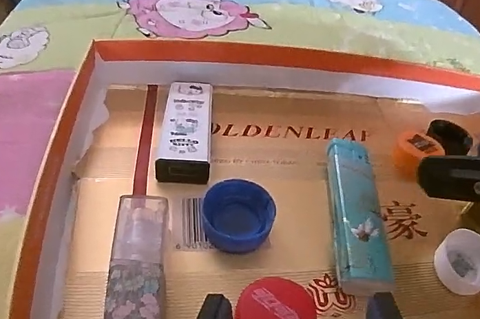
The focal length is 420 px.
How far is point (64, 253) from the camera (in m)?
0.150
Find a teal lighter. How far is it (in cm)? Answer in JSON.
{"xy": [359, 225], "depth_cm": 18.0}
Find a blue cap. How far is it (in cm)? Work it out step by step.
Pixel: (238, 214)
Endpoints: (201, 216), (275, 216)
Size in pixels = 275 - 201 = 74 px
Real size ~ 3.0 cm
Distance from the camera = focal length * real size / size in pixels = 420 * 3.0 / 74 = 17.0 cm
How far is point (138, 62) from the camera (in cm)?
22.9
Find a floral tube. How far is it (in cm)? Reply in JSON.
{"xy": [135, 287], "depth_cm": 13.1}
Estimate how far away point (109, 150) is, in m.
0.195
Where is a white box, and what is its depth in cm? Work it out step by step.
Pixel: (186, 132)
Endpoints: (159, 131), (210, 135)
Size in pixels = sqrt((210 - 159)**2 + (135 - 131)**2) = 51 px
Real size ~ 2.5 cm
Distance from the camera = focal length * real size / size in pixels = 420 * 2.5 / 51 = 20.6 cm
